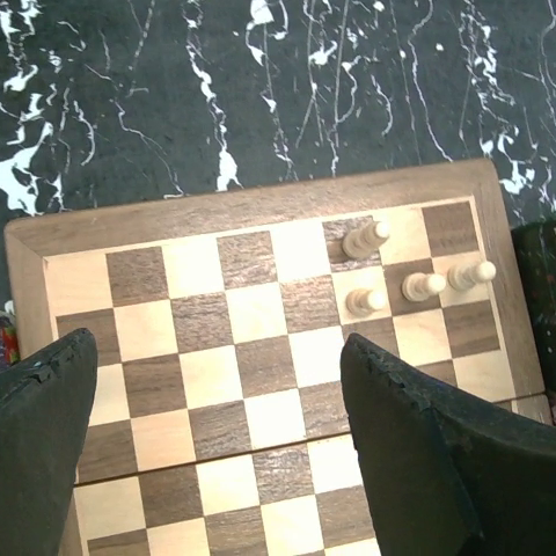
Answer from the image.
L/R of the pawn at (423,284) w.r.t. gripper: right
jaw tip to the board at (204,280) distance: 13 cm
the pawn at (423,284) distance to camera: 27 cm
